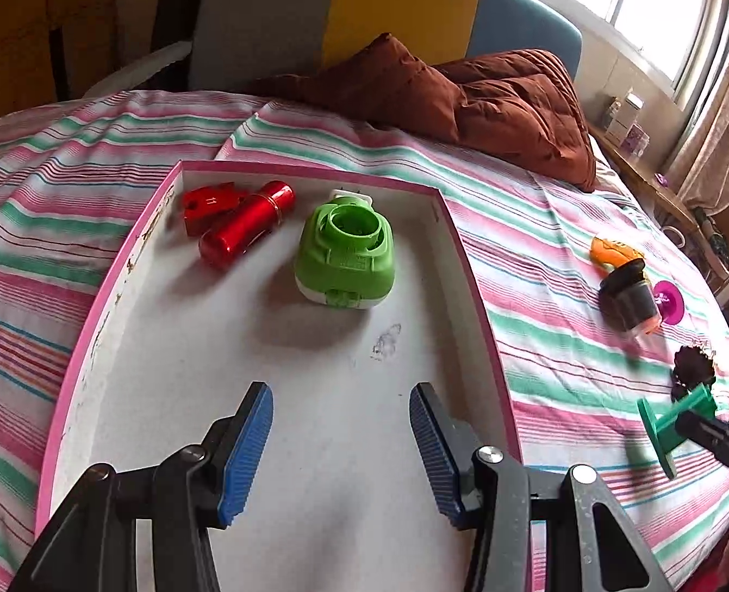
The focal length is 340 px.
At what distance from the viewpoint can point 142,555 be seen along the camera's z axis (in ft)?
0.267

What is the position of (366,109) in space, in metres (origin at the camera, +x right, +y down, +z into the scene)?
(0.006, -0.215, 0.343)

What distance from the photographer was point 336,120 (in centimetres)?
34.2

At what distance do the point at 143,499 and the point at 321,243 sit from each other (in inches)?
5.10

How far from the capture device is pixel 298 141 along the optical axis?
0.293m

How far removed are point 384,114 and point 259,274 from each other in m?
0.268

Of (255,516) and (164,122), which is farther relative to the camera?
(164,122)

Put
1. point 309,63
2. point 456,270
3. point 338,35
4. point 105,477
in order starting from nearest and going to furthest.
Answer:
point 105,477
point 456,270
point 338,35
point 309,63

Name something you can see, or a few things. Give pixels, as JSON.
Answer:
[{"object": "green spool", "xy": [672, 423]}]

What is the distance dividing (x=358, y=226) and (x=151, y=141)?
25.5 cm

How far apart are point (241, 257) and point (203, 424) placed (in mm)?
100

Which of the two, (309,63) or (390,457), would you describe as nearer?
(390,457)

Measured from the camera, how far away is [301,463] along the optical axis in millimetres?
127

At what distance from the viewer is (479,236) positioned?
0.260 metres

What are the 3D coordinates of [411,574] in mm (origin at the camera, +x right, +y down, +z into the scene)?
(23, 117, 104)

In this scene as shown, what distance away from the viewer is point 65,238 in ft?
0.560

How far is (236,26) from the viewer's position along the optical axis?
2.083 ft

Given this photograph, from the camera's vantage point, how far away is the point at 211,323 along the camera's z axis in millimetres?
157
